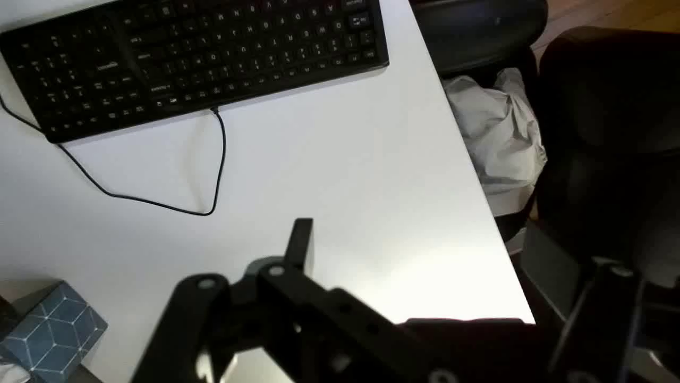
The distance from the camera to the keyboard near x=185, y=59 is 18.1 inches.
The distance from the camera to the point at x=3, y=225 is 23.6 inches.
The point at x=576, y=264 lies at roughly 4.9 inches from the camera.
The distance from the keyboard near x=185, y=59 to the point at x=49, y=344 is 18.3 inches.
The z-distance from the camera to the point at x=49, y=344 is 22.5 inches.
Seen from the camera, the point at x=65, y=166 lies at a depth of 21.6 inches.
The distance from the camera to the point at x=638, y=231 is 23.6 inches.
